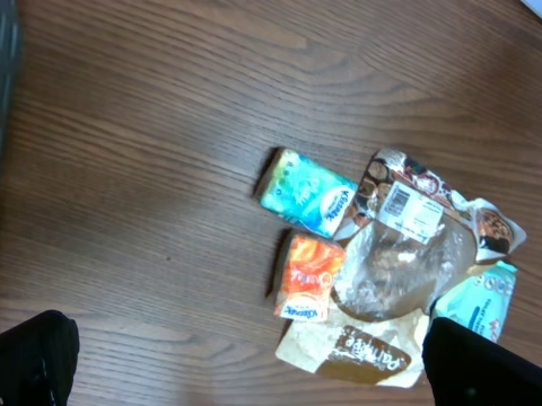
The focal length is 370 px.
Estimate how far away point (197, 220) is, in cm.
32.3
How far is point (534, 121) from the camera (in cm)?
36.9
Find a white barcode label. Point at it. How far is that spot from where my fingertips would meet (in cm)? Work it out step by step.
Where the fingertips would meet: at (244, 333), depth ≈ 9.5 cm
White barcode label: at (410, 213), depth ≈ 32.5 cm
Forward = object depth − fingertip depth = 32.5 − 9.5 = 23.0 cm
Right of the fingertips ≈ 14.5 cm
Down from the fingertips ≈ -2.5 cm
Distance = √(forward² + right² + down²) = √(23.0² + 14.5² + (-2.5)²) = 27.3 cm
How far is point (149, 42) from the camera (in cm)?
29.0
